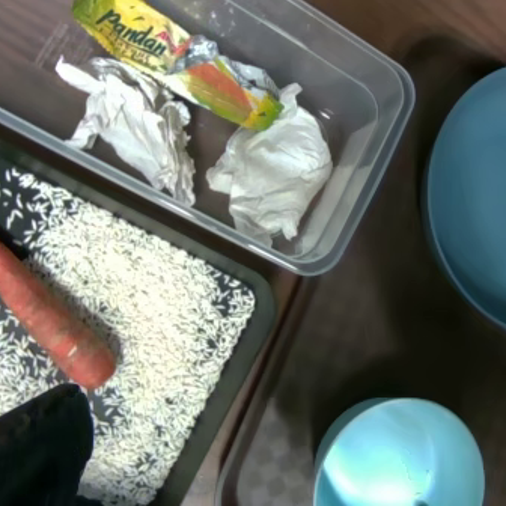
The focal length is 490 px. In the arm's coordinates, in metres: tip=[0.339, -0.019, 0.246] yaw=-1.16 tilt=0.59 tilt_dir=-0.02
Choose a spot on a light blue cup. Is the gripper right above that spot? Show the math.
Light blue cup: pixel (399, 458)
Where the gripper would land: (216, 308)
Gap right in the image ≈ 0.133 m
Gap up in the image ≈ -0.110 m
Image right, in the arm's axes = (cos(yaw), sin(yaw)) = (cos(-1.16), sin(-1.16)) = (0.399, -0.917)
Image up, in the arm's axes = (-sin(yaw), cos(yaw)) = (0.917, 0.399)
Move = gap right * image right + gap up * image up = 0.133 * (0.399, -0.917) + (-0.110) * (0.917, 0.399) = (-0.048, -0.166) m
Target = tip + move = (0.339, -0.019) + (-0.048, -0.166) = (0.291, -0.185) m
Length of the move = sqrt((-0.048)^2 + (-0.166)^2) = 0.173 m
Lined up (within 0.02 m)? 0.173 >= 0.02, so no
